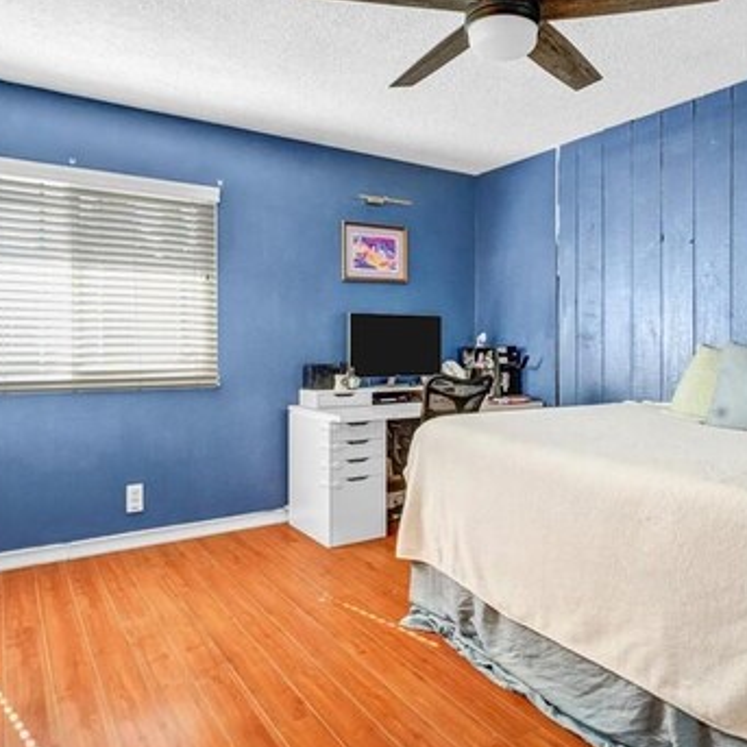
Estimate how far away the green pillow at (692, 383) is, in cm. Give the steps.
Edges: (708, 344), (687, 417)
Physical span ≈ 36.7 cm
Span in the image = √((708 − 687)² + (417 − 344)²) = 76 px
Focal length ≈ 630 px
Distance = focal length × physical span ÷ span in the image = 630 × 36.7 ÷ 76 = 304.2 cm
